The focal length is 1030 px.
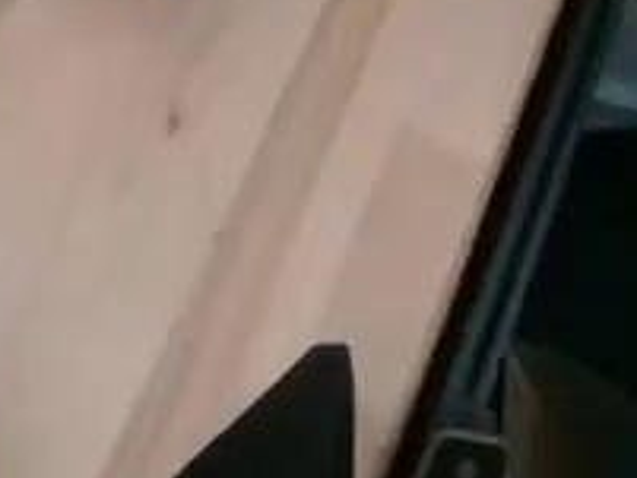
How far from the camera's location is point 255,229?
357 millimetres

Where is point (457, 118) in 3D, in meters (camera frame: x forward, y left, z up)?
(0.402, -0.055, 0.047)

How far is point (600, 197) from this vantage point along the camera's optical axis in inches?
25.94

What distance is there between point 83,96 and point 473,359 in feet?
0.562

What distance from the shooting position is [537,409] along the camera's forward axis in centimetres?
9.2

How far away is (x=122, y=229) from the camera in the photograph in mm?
334

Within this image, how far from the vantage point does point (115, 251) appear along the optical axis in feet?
1.094

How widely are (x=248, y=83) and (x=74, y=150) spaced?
2.66 inches

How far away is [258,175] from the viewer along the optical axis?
359 mm

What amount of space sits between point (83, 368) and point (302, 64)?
5.21 inches

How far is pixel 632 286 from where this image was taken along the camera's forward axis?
61.5 cm

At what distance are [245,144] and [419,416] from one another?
0.118 meters

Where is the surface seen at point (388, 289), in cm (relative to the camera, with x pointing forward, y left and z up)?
(38.0, -2.6, -1.8)

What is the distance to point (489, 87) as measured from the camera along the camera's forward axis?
41.1cm

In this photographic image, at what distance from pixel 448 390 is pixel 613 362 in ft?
0.842

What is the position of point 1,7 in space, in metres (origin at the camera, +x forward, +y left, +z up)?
(0.322, 0.100, 0.073)

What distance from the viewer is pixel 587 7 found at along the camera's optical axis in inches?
17.14
